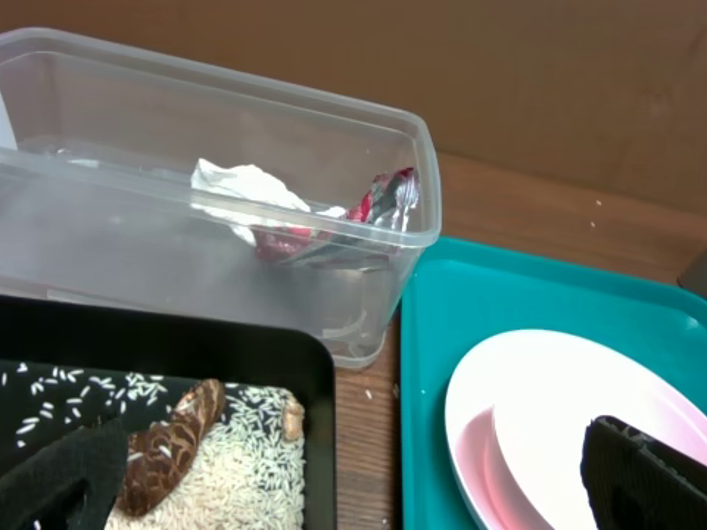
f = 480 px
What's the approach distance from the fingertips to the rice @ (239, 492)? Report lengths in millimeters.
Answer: 84 mm
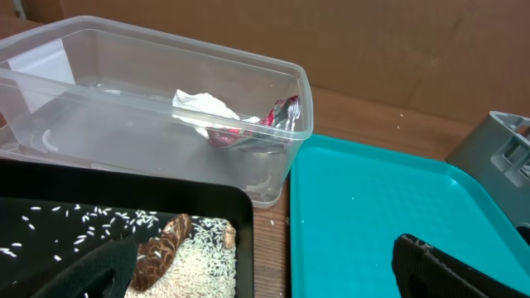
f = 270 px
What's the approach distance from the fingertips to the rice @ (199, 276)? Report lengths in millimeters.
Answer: 85 mm
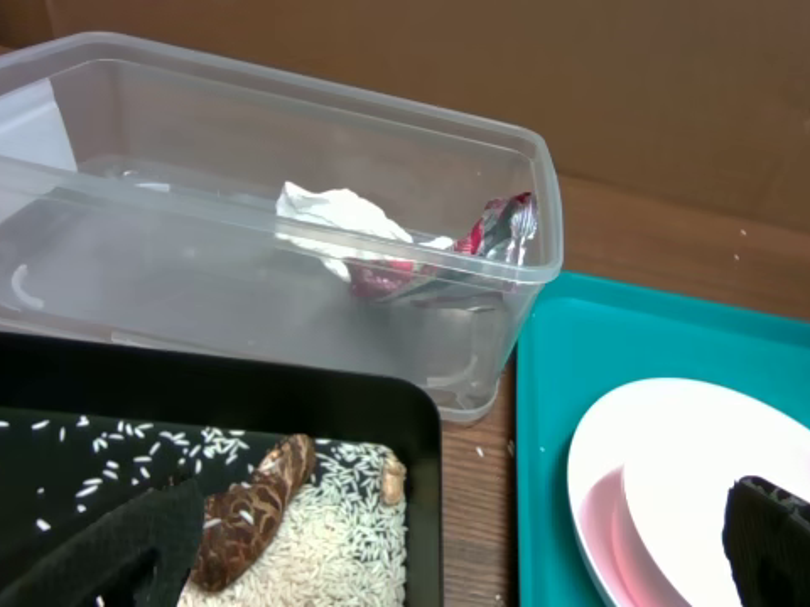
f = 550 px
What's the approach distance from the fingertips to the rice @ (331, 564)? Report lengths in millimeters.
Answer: 84 mm
